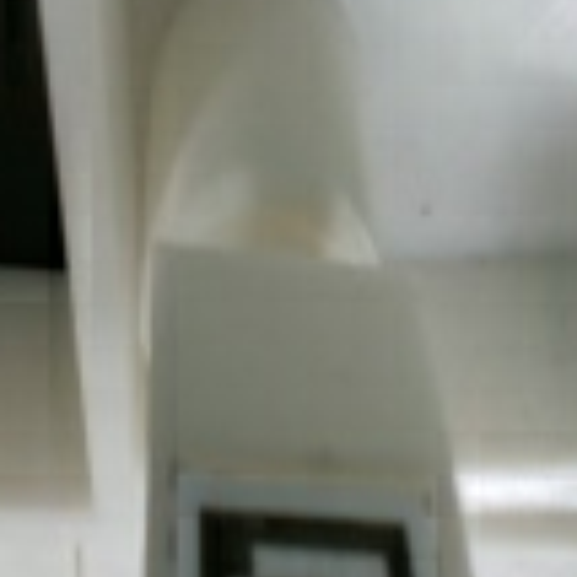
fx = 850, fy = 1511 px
Input: Tell me if the surface at (288,45) is beyond 27 cm from the camera.
(A) Yes
(B) No
Output: (B)
Input: I need to know if the surface at (99,35) is closer than 4.2 cm to the camera.
(A) No
(B) Yes
Output: (A)
Input: Checking: how far is the surface at (466,380) from my camera right now?
(A) 14 cm
(B) 29 cm
Output: (A)
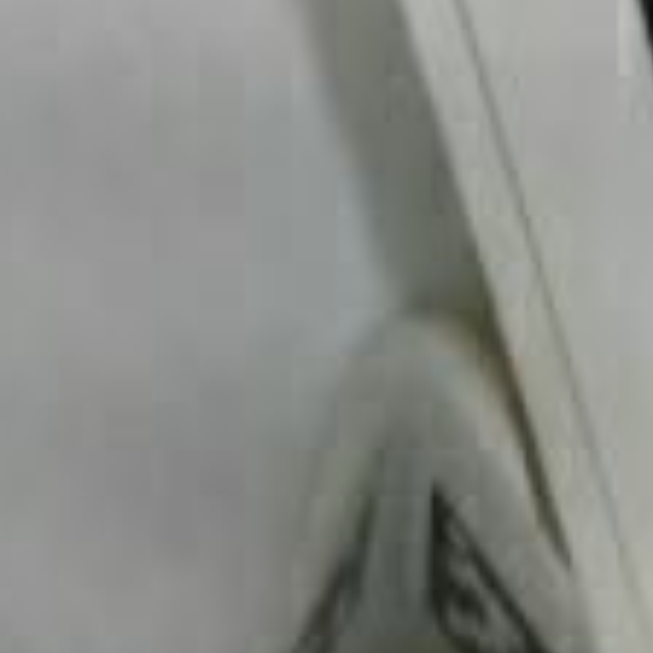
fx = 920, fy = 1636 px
Input: Tell me if the surface at (32,574) is beyond 40 cm from the camera.
(A) No
(B) Yes
Output: (A)
Input: I need to know if the surface at (107,236) is closer than 30 cm to the camera.
(A) Yes
(B) No
Output: (A)
Input: Checking: how far is the surface at (265,67) from my camera right now?
(A) 28 cm
(B) 8 cm
(C) 15 cm
Output: (C)
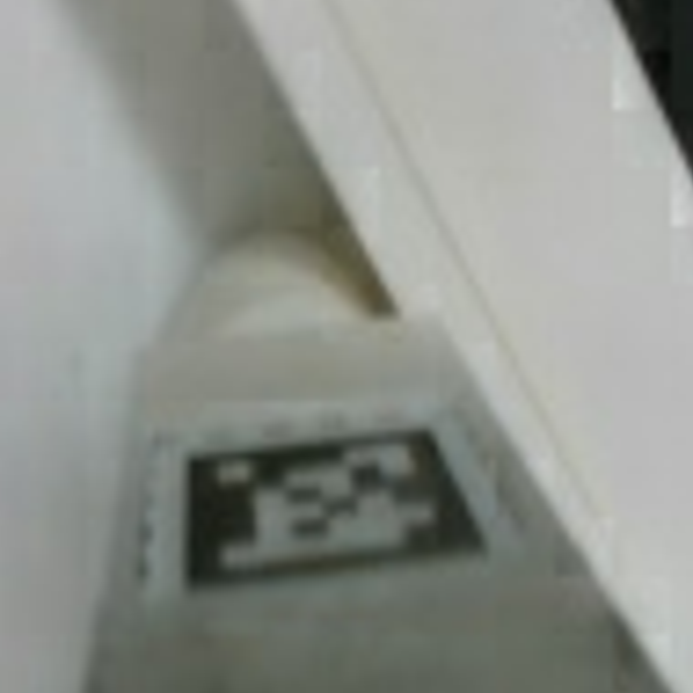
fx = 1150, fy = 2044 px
Input: Tell me if the surface at (499,76) is beyond 6.3 cm from the camera.
(A) Yes
(B) No
Output: (A)
Input: I need to know if the surface at (25,426) is closer than 9 cm to the camera.
(A) No
(B) Yes
Output: (A)
Input: Checking: how far is the surface at (62,200) from my camera right now?
(A) 22 cm
(B) 9 cm
(C) 14 cm
Output: (C)
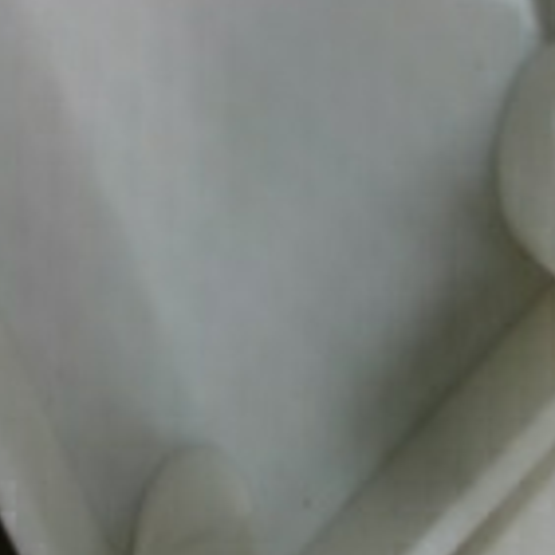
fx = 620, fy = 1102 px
Input: Tell me if the surface at (316,486) is beyond 30 cm from the camera.
(A) Yes
(B) No
Output: (B)
Input: I need to know if the surface at (525,281) is closer than 8.1 cm to the camera.
(A) Yes
(B) No
Output: (B)
Input: Checking: how far is the surface at (281,399) from my camera right now?
(A) 17 cm
(B) 27 cm
(C) 42 cm
(D) 67 cm
Output: (A)
